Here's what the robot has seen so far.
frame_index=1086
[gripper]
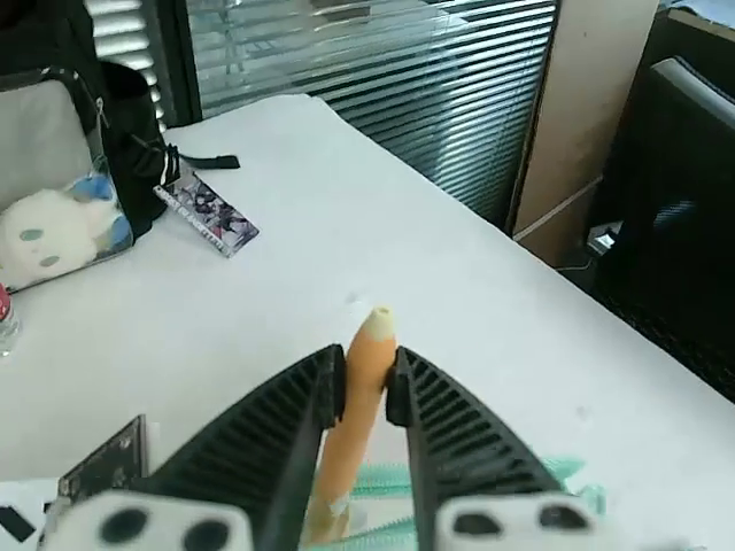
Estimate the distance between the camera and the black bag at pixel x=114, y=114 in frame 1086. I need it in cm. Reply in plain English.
The picture puts the black bag at pixel x=114, y=114 in frame 1086 at a depth of 44.0 cm.
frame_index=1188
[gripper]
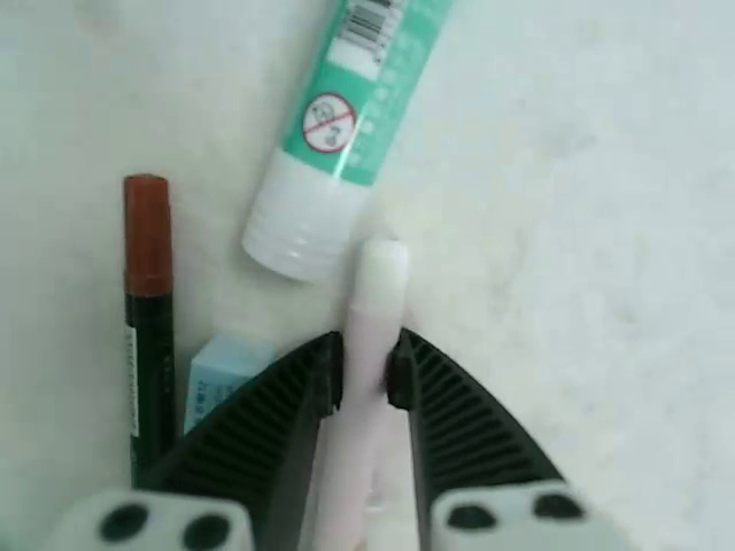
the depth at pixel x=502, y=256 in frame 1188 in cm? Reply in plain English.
Looking through the camera, pixel x=502, y=256 in frame 1188 is about 12.8 cm away.
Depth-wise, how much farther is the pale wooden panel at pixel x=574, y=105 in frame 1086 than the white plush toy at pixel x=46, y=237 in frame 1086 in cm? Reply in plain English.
The pale wooden panel at pixel x=574, y=105 in frame 1086 sits deeper in the scene than the white plush toy at pixel x=46, y=237 in frame 1086, by 71.9 cm.
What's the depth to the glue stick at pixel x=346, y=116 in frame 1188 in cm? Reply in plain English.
The glue stick at pixel x=346, y=116 in frame 1188 sits 11.0 cm from the camera.
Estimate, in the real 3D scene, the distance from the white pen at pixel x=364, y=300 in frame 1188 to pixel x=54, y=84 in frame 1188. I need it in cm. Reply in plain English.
Going straight from the white pen at pixel x=364, y=300 in frame 1188 to pixel x=54, y=84 in frame 1188 covers 8.8 cm.
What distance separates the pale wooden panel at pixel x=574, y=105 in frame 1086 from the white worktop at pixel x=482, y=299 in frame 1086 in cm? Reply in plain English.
Measured point to point, the pale wooden panel at pixel x=574, y=105 in frame 1086 and the white worktop at pixel x=482, y=299 in frame 1086 are 82.1 cm apart.
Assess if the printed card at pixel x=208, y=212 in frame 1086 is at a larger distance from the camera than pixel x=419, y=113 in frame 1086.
No.
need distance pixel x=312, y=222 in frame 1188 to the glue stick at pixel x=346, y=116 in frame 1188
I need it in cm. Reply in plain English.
Pixel x=312, y=222 in frame 1188 and the glue stick at pixel x=346, y=116 in frame 1188 are 2.4 cm apart.
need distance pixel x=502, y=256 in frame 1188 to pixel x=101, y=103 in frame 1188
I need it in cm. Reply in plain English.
Going straight from pixel x=502, y=256 in frame 1188 to pixel x=101, y=103 in frame 1188 covers 10.1 cm.
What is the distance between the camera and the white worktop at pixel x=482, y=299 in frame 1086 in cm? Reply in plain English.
The white worktop at pixel x=482, y=299 in frame 1086 has a depth from the camera of 51.3 cm.
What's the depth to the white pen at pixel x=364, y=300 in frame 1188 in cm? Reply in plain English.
The picture puts the white pen at pixel x=364, y=300 in frame 1188 at a depth of 12.9 cm.
